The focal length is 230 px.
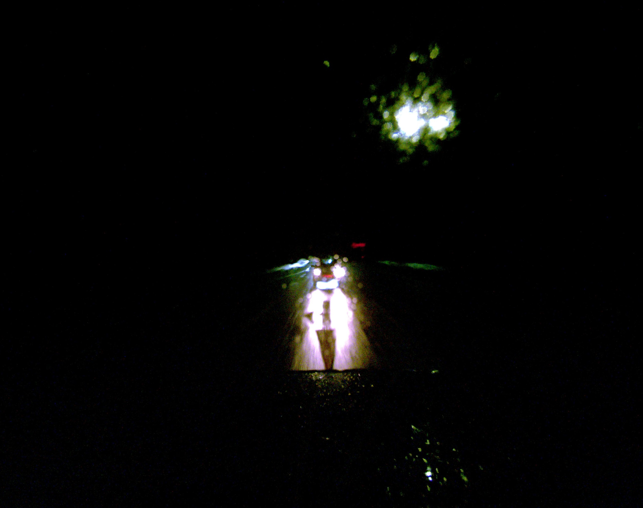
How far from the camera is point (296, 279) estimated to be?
52.5 feet

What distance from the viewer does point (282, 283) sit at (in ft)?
46.7

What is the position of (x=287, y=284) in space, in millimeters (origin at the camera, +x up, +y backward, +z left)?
(-1644, -13150, 2049)

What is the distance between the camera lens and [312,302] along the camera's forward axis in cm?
810

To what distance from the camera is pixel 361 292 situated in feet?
32.6

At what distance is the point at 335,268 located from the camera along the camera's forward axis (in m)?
13.2

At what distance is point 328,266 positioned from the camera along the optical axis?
1223cm

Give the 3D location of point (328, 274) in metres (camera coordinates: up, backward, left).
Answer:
(-1.03, -12.82, -0.31)

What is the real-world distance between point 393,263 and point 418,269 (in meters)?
6.08

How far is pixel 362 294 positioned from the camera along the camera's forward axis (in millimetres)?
9326

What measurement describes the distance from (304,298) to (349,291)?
7.62 ft

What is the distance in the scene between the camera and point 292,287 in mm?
12158

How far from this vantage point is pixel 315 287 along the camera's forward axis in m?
12.0

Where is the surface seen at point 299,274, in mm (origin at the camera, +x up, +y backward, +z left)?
(-1563, -19898, 2075)
